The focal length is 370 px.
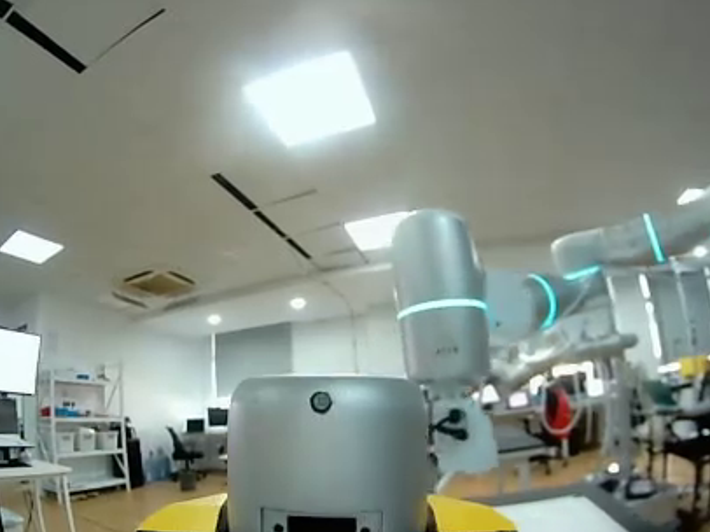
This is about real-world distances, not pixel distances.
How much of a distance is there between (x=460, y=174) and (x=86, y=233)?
3260mm

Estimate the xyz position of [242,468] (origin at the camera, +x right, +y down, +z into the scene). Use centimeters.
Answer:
(-2.5, 4.4, 7.0)

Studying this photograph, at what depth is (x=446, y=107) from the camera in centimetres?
216.0

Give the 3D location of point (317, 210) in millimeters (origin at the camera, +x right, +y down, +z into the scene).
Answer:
(-318, -483, 3187)

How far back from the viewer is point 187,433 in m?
4.874

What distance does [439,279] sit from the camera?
0.375m

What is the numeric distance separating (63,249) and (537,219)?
4745mm

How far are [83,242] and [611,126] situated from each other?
4.553 metres

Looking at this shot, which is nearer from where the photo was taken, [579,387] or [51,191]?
[51,191]

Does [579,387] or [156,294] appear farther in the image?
[156,294]

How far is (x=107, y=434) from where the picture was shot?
11.599 ft

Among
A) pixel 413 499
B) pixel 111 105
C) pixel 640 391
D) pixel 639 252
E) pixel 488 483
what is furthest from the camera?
pixel 488 483

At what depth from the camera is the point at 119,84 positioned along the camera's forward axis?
1.569 m

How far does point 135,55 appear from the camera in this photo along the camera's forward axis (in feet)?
4.725

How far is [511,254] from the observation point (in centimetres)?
416.8

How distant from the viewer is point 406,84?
198.1 centimetres

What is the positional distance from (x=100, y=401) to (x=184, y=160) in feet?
11.834

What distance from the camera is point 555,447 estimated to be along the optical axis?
3480 mm

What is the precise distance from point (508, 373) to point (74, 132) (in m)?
2.848

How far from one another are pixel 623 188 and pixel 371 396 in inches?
153.80

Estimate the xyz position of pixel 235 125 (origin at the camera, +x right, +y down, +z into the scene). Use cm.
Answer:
(-71.4, -90.2, 210.7)

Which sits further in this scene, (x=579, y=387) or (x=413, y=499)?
(x=579, y=387)

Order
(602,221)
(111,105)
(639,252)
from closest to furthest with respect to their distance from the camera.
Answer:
1. (639,252)
2. (111,105)
3. (602,221)
